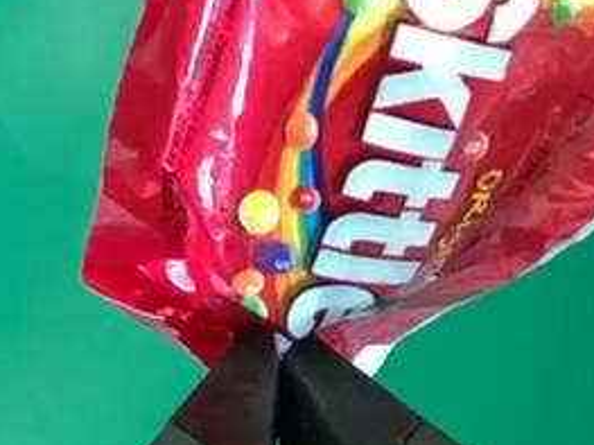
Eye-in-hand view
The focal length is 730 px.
Would pixel column 231, row 328 be more than 7 in from the camera in this shot?
A. No
B. Yes
A. No
Okay, pixel column 89, row 319 versus pixel column 297, row 319: which one's closer to the camera?
A. pixel column 89, row 319
B. pixel column 297, row 319
B. pixel column 297, row 319
Find the distance between pixel column 473, row 154 and the camera.
A. 1.7 in
B. 6.9 in
C. 3.4 in
D. 0.8 in
C. 3.4 in
camera to pixel column 502, row 7 longer than camera to pixel column 1, row 220?
A. No
B. Yes
A. No
Could you estimate how far pixel column 531, row 220 is from the camera?
A. 17.8 in
B. 10.6 in
C. 3.8 in
D. 6.3 in
C. 3.8 in
